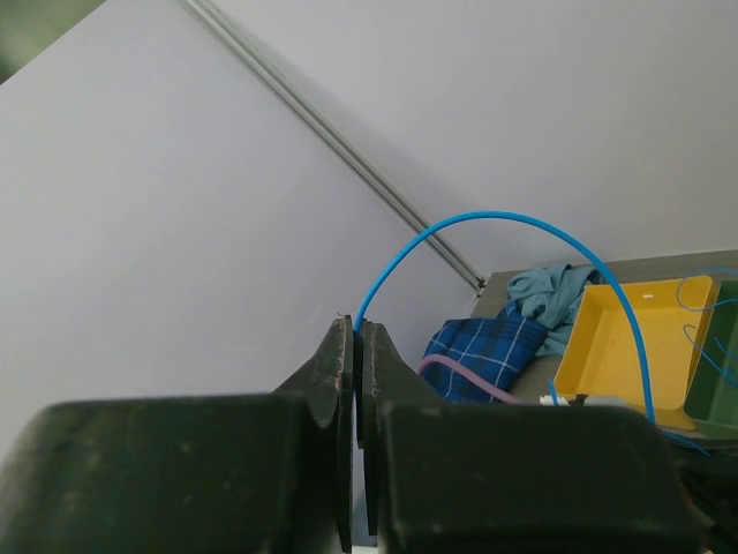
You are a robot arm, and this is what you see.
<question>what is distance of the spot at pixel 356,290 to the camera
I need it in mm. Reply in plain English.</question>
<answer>The distance from the camera to the spot at pixel 356,290 is 970 mm.</answer>
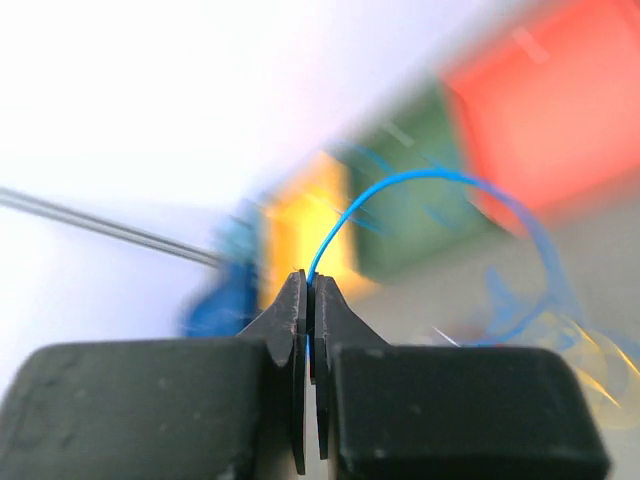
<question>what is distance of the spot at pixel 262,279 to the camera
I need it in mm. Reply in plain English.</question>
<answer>The distance from the camera to the spot at pixel 262,279 is 710 mm.</answer>
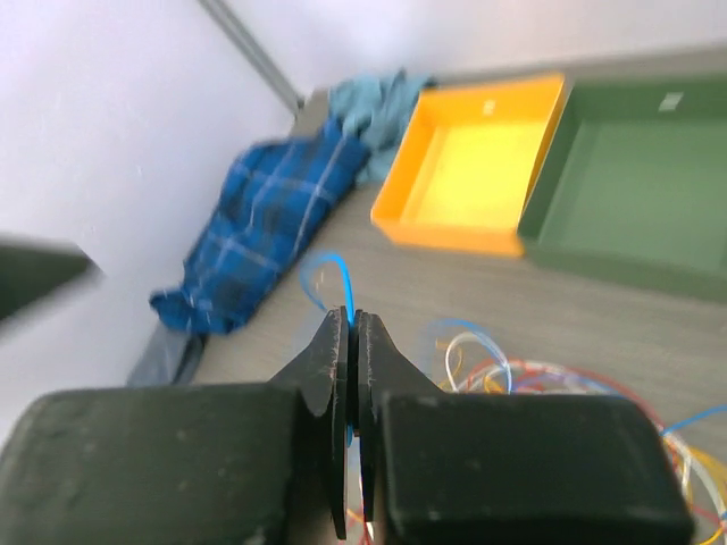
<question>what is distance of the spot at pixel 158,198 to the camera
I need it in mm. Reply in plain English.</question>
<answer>The distance from the camera to the spot at pixel 158,198 is 734 mm.</answer>
